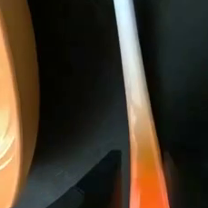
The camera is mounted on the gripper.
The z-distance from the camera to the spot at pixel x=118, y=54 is 104 mm.
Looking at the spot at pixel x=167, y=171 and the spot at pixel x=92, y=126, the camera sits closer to the spot at pixel x=167, y=171.
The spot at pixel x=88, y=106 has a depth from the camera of 123 mm.
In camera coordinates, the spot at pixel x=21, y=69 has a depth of 97 mm.
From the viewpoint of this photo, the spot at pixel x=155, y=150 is 107 mm away.
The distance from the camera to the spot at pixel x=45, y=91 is 132 mm.
